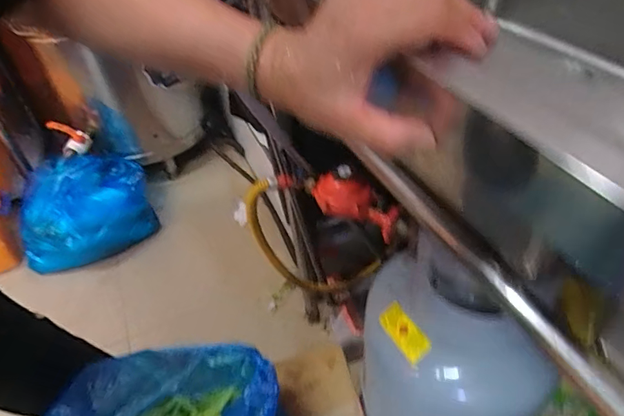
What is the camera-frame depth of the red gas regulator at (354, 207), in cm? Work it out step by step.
Opposite edges: (314, 183), (396, 224)
Physical span across the view ≈ 13.1 cm
Span in pixels = √((396 - 314)² + (224 - 183)²) = 92 px
Focal length ≈ 430 px
Depth = focal length × physical span / span in pixels = 430 × 13.1 / 92 = 61.2 cm
